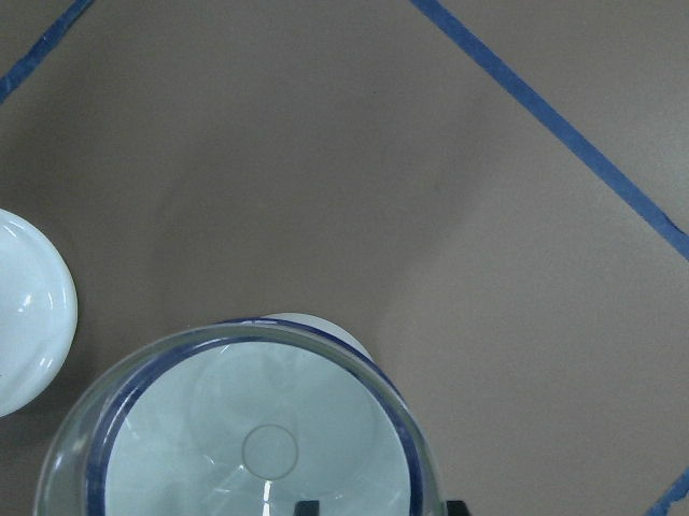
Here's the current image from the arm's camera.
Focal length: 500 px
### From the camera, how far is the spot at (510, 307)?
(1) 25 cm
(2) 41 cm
(1) 25 cm

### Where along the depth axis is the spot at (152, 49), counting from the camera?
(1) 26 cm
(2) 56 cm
(1) 26 cm

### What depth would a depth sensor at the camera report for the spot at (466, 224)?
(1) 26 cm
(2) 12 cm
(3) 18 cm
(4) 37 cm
(1) 26 cm

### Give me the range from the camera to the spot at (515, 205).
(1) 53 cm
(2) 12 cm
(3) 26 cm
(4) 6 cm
(3) 26 cm

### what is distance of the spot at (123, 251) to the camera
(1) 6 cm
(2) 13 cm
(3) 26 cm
(3) 26 cm

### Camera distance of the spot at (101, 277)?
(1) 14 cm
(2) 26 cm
(2) 26 cm

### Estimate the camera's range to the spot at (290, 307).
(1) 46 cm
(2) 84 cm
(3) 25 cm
(3) 25 cm

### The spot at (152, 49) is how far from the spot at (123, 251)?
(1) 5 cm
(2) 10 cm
(2) 10 cm

